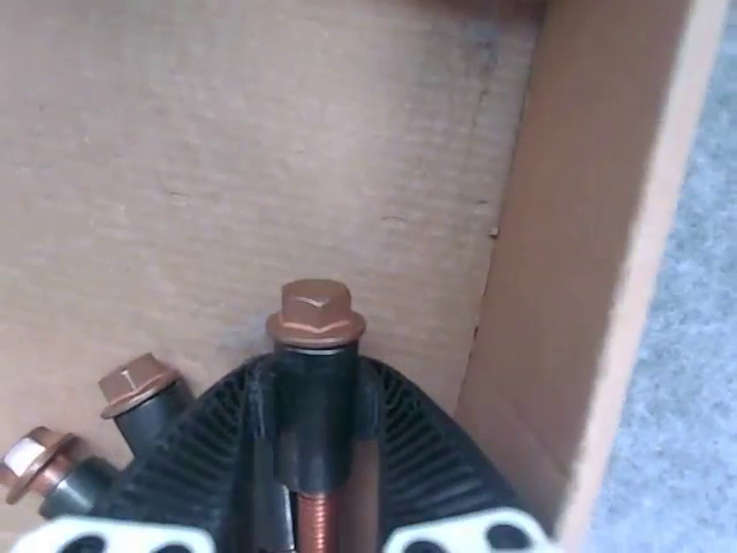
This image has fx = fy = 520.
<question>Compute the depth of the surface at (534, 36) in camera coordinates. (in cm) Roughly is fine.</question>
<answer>14 cm</answer>
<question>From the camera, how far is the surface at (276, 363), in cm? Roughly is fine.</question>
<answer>12 cm</answer>
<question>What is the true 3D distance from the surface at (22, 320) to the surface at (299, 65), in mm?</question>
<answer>109 mm</answer>
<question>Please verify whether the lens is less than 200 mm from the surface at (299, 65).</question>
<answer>yes</answer>
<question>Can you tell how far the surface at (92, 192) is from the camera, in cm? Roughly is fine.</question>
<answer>15 cm</answer>
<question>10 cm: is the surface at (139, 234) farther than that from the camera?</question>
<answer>yes</answer>
